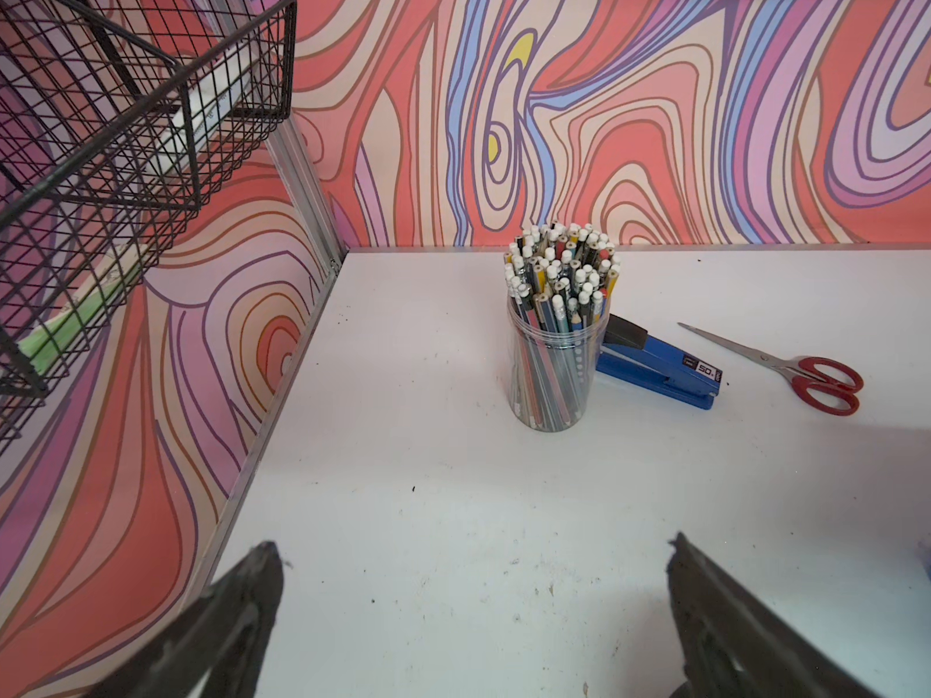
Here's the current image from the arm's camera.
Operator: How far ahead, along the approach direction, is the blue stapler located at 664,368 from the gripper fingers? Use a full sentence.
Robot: The fingertips would draw level with the blue stapler located at 664,368 after a forward move of 285mm.
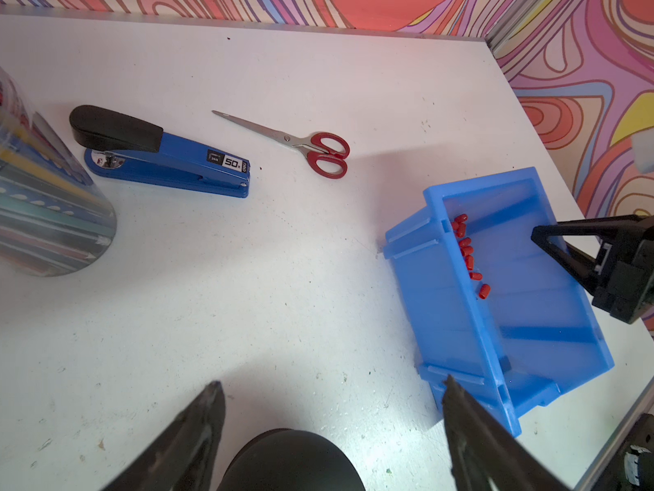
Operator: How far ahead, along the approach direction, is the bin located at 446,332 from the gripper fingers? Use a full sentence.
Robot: The fingertips would draw level with the bin after a forward move of 146mm.
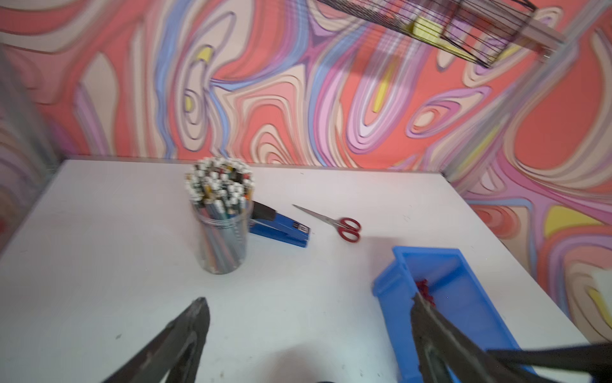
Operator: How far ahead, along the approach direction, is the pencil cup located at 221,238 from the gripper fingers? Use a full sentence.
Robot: The fingertips would draw level with the pencil cup after a forward move of 188mm.
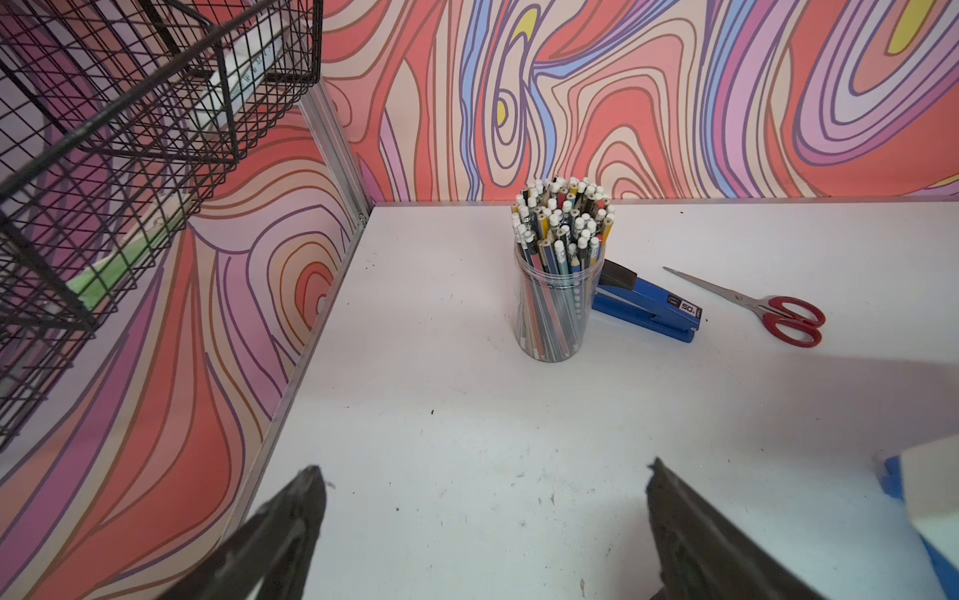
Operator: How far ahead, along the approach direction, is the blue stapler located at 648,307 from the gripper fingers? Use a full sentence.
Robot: The fingertips would draw level with the blue stapler located at 648,307 after a forward move of 287mm.
